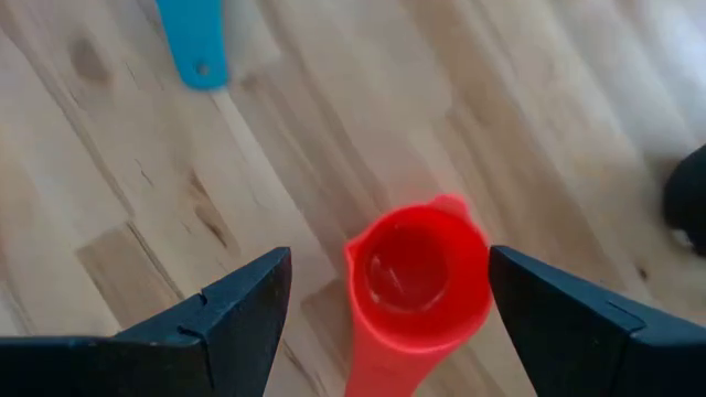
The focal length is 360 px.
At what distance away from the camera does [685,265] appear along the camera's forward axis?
250 millimetres

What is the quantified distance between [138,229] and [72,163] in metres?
0.06

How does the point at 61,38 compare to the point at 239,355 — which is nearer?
the point at 239,355

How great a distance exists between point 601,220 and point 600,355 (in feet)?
0.73

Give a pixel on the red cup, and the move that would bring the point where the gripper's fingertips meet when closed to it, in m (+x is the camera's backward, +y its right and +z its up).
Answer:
(419, 280), offset (-0.123, 0.028, -0.034)

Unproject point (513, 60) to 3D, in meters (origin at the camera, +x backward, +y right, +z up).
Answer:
(-0.247, 0.106, 0.097)

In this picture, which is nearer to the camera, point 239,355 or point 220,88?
point 239,355

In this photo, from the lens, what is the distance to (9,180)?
8.66 inches

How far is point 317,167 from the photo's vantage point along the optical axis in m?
0.23

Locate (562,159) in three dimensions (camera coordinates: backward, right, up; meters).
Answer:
(-0.247, 0.140, 0.028)

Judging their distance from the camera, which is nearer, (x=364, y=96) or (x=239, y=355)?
(x=239, y=355)

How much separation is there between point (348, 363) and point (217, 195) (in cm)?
13.7

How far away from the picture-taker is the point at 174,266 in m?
0.23

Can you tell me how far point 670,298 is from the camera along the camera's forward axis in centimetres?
24.9

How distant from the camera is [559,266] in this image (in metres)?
0.24

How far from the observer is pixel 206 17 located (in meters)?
0.21

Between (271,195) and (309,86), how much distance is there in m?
0.08

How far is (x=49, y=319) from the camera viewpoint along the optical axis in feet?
0.72
